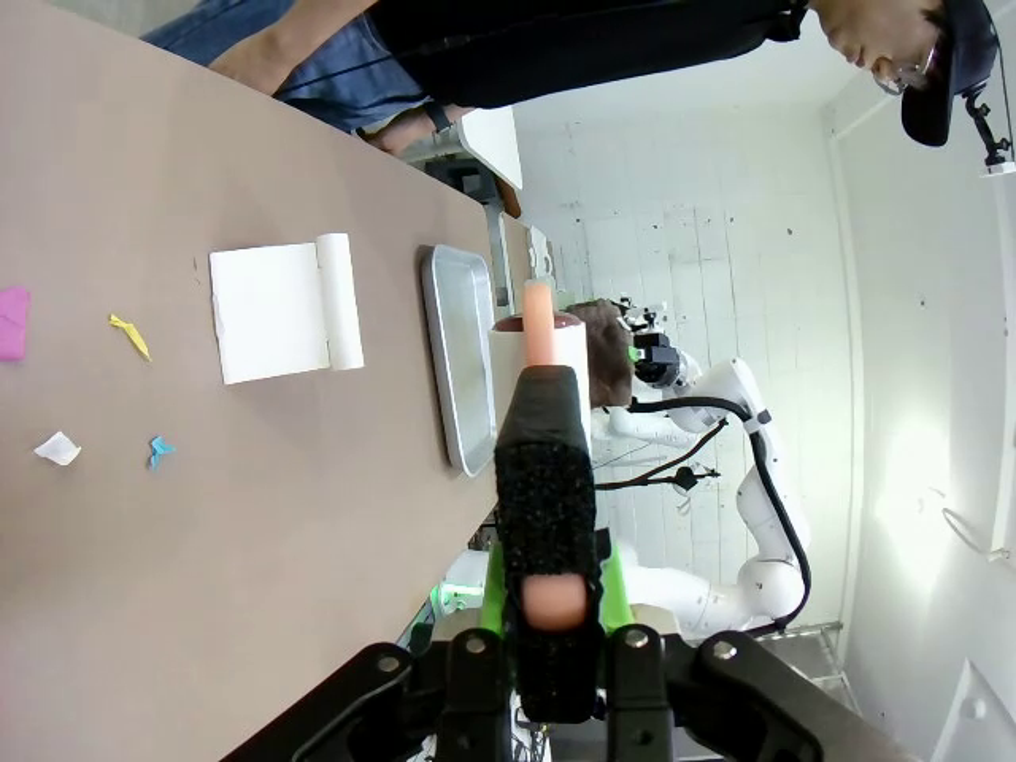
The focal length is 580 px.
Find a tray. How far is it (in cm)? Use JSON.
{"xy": [456, 277], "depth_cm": 96.5}
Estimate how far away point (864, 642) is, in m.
2.913
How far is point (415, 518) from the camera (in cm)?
72.3
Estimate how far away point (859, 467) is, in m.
3.197
